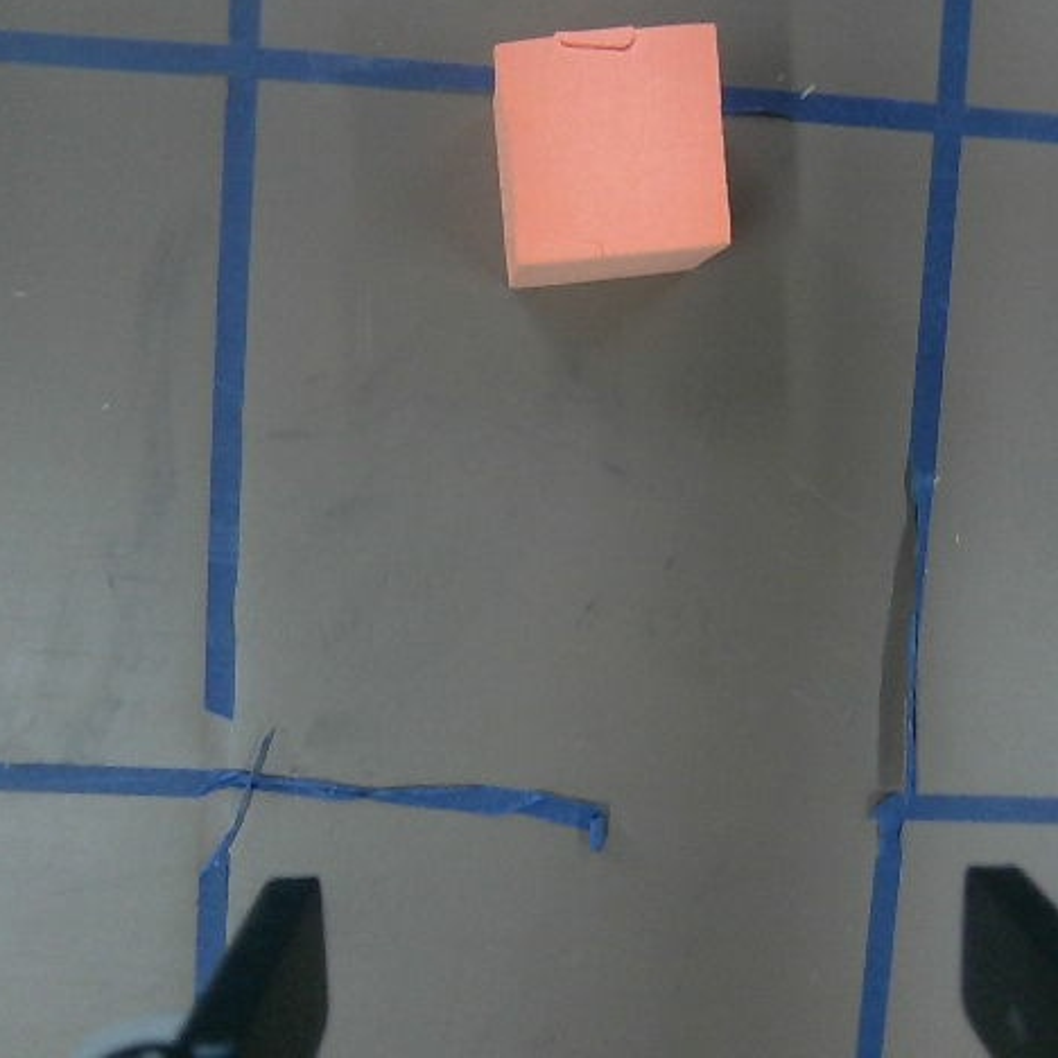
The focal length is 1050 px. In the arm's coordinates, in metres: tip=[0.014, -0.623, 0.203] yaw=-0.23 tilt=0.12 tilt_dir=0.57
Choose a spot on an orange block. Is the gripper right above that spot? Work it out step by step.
Orange block: pixel (606, 114)
Where the gripper would land: (550, 674)
Error right in the picture ≈ 0.015 m
Error up in the picture ≈ 0.168 m
Picture right, in the arm's axes = (cos(yaw), sin(yaw)) = (cos(-0.23), sin(-0.23)) = (0.974, -0.228)
Picture up, in the arm's axes = (-sin(yaw), cos(yaw)) = (0.228, 0.974)
Move = error right × picture right + error up × picture up = 0.015 × (0.974, -0.228) + 0.168 × (0.228, 0.974) = (0.053, 0.160) m
Target = tip + move = (0.014, -0.623) + (0.053, 0.160) = (0.067, -0.463) m
Distance to move = √(0.053² + 0.160²) = 0.169 m
Lined up (within 0.02 m)? 0.169 ≥ 0.02, so no
